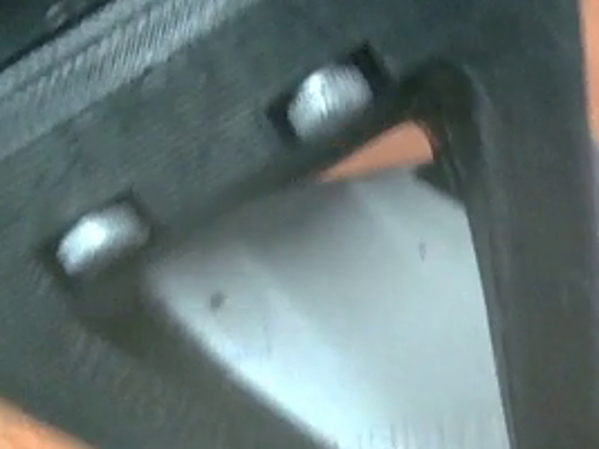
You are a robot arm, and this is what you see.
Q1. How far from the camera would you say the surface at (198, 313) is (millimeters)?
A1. 88 millimeters

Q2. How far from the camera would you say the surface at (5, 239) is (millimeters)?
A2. 71 millimeters

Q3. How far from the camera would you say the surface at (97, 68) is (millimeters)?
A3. 69 millimeters

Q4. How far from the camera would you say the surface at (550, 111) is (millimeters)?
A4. 73 millimeters

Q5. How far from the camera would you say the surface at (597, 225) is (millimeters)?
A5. 79 millimeters

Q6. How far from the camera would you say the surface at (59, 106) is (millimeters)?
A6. 69 millimeters

